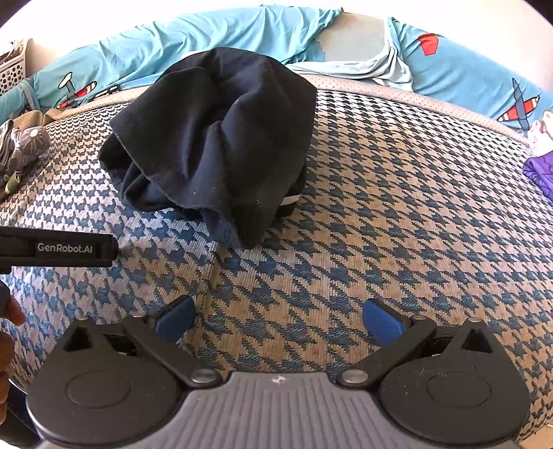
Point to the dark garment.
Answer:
(211, 145)

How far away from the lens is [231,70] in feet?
0.622

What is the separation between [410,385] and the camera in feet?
0.157

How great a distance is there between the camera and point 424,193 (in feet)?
0.743

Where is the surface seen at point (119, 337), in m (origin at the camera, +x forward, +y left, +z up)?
(0.072, 0.055, -0.034)

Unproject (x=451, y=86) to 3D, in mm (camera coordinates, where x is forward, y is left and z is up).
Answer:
(373, -358, 317)

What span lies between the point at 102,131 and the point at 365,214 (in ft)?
1.398

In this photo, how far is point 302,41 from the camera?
36.3 cm

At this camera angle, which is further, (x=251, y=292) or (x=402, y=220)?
(x=402, y=220)

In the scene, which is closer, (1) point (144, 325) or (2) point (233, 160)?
(1) point (144, 325)

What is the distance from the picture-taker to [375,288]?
15.7 cm

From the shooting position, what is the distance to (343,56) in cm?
38.4

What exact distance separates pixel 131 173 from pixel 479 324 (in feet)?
0.732

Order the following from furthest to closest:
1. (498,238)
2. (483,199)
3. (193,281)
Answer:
1. (483,199)
2. (498,238)
3. (193,281)

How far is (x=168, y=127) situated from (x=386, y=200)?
191 mm

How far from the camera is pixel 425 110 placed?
391 millimetres

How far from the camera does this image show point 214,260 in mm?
167

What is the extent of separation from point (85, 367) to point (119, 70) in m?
0.618

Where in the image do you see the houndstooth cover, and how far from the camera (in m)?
(380,214), 0.207 m
